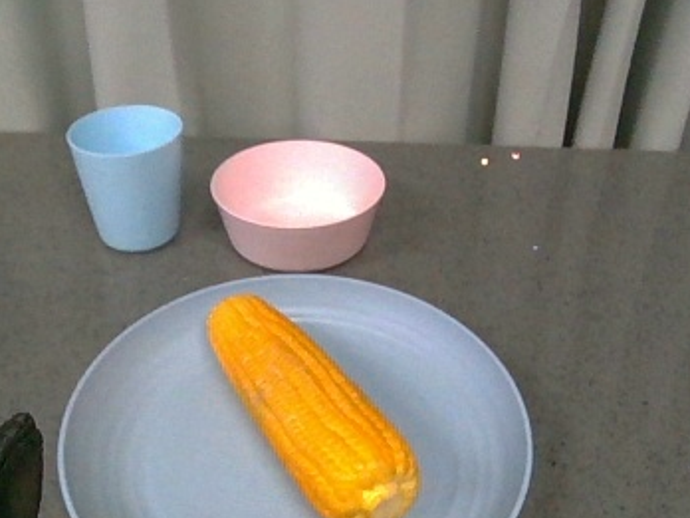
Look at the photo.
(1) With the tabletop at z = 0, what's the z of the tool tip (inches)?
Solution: The tips are 9.2 in up.
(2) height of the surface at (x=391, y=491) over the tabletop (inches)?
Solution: It's 1.5 in up.
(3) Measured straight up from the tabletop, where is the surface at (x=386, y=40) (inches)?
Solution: It's 3.8 in up.
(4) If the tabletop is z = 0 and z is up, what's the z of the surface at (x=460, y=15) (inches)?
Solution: Its height is 4.5 in.
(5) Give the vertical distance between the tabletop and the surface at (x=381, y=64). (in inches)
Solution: It's 3.0 in up.
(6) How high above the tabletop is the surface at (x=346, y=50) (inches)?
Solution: It's 3.4 in up.
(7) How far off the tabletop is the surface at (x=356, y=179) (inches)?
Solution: Its height is 1.3 in.
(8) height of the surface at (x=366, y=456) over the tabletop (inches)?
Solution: It's 2.0 in up.
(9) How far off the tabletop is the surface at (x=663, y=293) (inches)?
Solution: Its height is 0.0 in.
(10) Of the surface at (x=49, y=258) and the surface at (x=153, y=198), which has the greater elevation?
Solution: It's the surface at (x=153, y=198).
